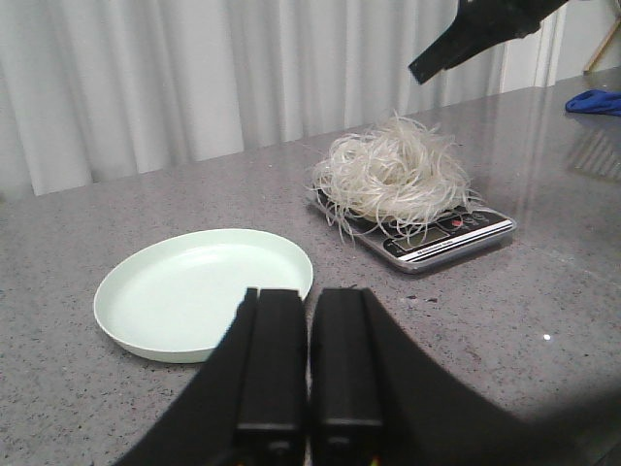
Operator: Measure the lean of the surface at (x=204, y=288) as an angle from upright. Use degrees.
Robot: roughly 89 deg
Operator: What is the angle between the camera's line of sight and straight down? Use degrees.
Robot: roughly 62 deg
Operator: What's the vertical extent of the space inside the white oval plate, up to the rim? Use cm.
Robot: roughly 2 cm
